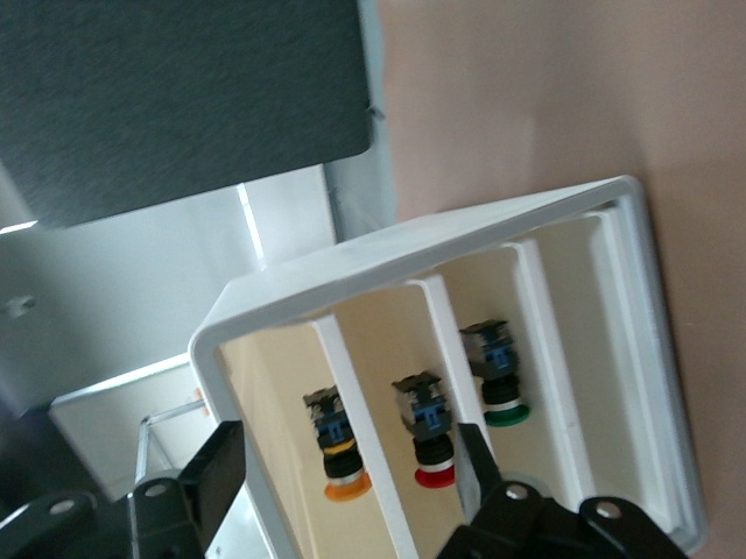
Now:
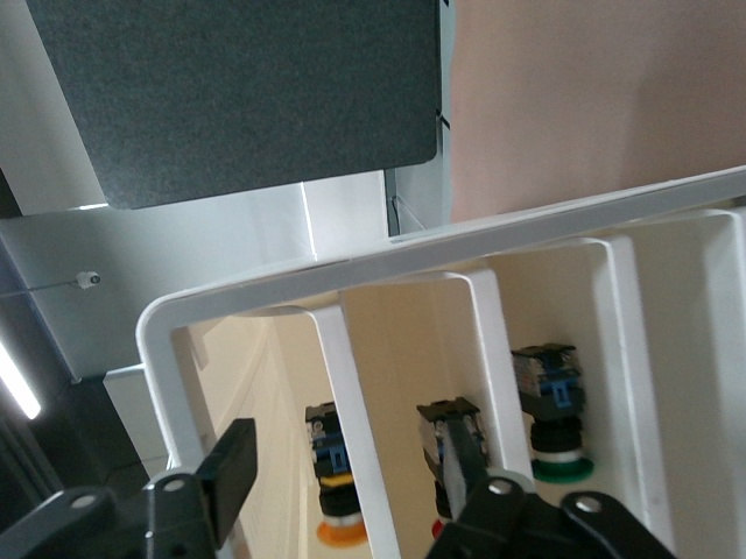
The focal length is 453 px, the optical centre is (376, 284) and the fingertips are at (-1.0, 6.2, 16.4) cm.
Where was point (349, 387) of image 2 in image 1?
[347, 375]
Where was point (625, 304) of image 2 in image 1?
[536, 288]
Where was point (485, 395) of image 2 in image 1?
[444, 367]
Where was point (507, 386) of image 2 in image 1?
[460, 358]
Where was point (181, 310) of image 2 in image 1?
[217, 333]
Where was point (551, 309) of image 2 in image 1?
[485, 294]
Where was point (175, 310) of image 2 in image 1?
[214, 333]
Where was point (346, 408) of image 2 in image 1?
[346, 390]
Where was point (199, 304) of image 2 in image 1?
[230, 327]
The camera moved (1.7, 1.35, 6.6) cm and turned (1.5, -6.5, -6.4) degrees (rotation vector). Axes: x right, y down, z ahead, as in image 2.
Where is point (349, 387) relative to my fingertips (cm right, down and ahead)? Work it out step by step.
Same point in image 1: (347, 375)
Lens distortion: small
With the camera's turn undone = (347, 375) rotated by (-1.5, 6.5, 6.4) degrees = (388, 386)
Disparity in x = 388 − 349 = 39 px
Pixels from centre = 388 − 376 = 12 px
Depth = (focal length × move right − pixels from centre × move ahead) / disparity = (453 × 1.7 − 12 × 6.6) / 39 = (770.1 − 79.2) / 39 = 690.9 / 39 = 17.7 cm
Right of the camera = (x − centre x) × depth / focal length = (349 − 376) × 17.7 / 453 = -1.1 cm
Down from the camera = (y − centre y) × depth / focal length = (387 − 284) × 17.7 / 453 = 4.0 cm
From the fingertips = (right, down, depth) − fingertips = (-1.1, 4.0, 17.7) − (-1.0, 6.2, 16.4) = (-0.1, -2.2, 1.3) cm
Would closing now pinch that exact spot? no
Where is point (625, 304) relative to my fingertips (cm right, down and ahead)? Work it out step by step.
Same point in image 1: (536, 288)
Lens distortion: small
With the camera's turn undone = (536, 288) rotated by (-1.5, 6.5, 6.4) degrees = (594, 322)
Disparity in x = 594 − 625 = -31 px
Pixels from centre = 594 − 376 = 218 px
Depth = (focal length × move right − pixels from centre × move ahead) / disparity = (453 × 1.7 − 218 × 6.6) / (-31) = (770.1 − 1438.8) / (-31) = -668.7 / (-31) = 21.6 cm
Right of the camera = (x − centre x) × depth / focal length = (625 − 376) × 21.6 / 453 = 11.9 cm
Down from the camera = (y − centre y) × depth / focal length = (304 − 284) × 21.6 / 453 = 1.0 cm
From the fingertips = (right, down, depth) − fingertips = (11.9, 1.0, 21.6) − (-1.0, 6.2, 16.4) = (12.9, -5.2, 5.2) cm
Would closing now pinch that exact spot? no
